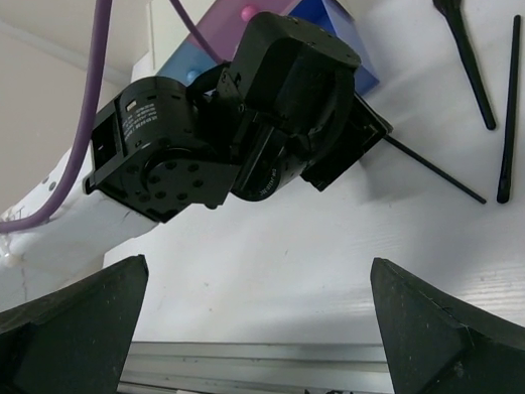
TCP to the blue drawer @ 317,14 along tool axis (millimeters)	432
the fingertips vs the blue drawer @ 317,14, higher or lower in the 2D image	lower
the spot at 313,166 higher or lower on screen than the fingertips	higher
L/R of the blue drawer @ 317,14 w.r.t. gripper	right
